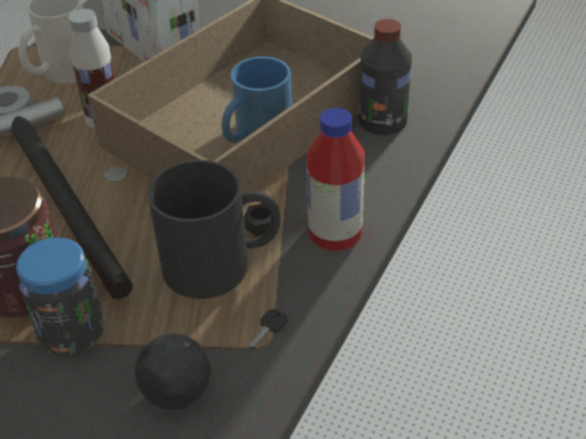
Prompt: Does the gap between the lens and the mug at pixel (x=207, y=241) exceed 1200mm?
Response: no

Prompt: Does the gap between the lens and the ball at pixel (x=172, y=371) exceed 500mm?
Response: yes

Prompt: Does the gap between the lens and the key at pixel (x=270, y=324) exceed 1000mm?
Response: no

Prompt: Does the gap between the lens and point (x=247, y=230) exceed 550mm?
Response: yes

Prompt: Does the gap between the lens and point (x=184, y=380) exceed 1000mm?
Response: no

Prompt: Does the gap between the lens and point (x=82, y=409) exceed 1000mm?
Response: no

Prompt: What's the depth to point (x=241, y=365) in mm?
Response: 836mm

Prompt: Am I right that point (x=313, y=384) is closer to the camera than point (x=506, y=27), or not?
Response: yes

